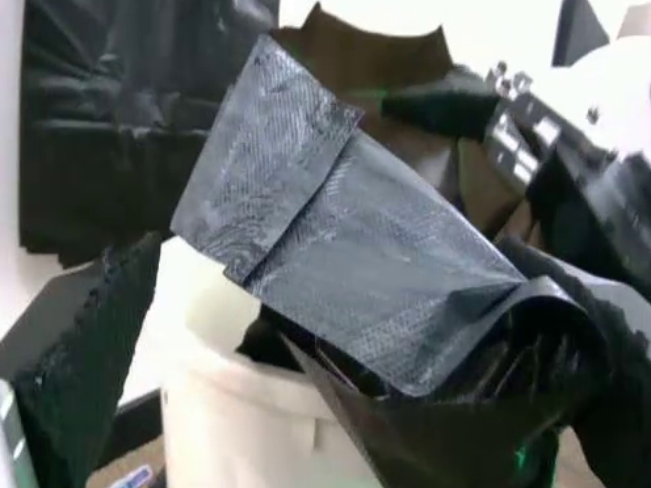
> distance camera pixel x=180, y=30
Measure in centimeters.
Approx. 45.0 cm
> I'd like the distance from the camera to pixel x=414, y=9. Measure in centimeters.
Approx. 95.2 cm
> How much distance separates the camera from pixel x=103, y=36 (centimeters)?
Approx. 39.9 cm
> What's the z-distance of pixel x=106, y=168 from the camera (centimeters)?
Approx. 41.9 cm
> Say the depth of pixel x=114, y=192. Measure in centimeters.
Approx. 43.0 cm
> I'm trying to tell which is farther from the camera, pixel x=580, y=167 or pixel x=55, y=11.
Pixel x=55, y=11
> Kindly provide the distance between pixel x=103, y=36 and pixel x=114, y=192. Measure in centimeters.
Approx. 11.6 cm
